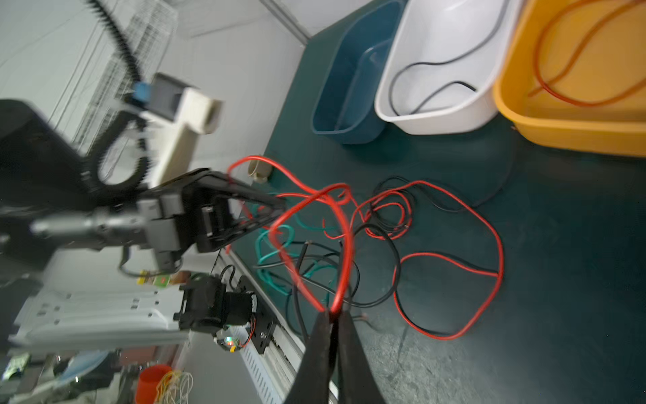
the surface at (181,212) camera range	18.2 cm
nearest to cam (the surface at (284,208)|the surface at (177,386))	The surface at (284,208)
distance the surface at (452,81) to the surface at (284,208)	30.0 cm
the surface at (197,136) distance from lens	21.2 cm
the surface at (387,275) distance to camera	31.7 cm
